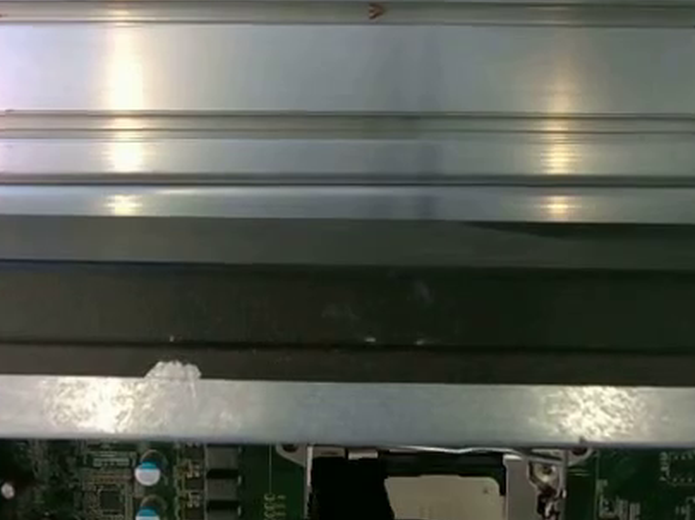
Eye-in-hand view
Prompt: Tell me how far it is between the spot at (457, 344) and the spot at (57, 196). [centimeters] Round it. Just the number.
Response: 21

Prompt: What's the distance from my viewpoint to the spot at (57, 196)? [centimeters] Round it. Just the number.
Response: 24

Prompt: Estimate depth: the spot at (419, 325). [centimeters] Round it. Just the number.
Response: 7

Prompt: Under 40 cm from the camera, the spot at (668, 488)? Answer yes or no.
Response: yes

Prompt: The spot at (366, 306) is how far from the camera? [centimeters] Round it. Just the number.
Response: 7

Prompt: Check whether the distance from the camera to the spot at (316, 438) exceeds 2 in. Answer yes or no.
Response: yes

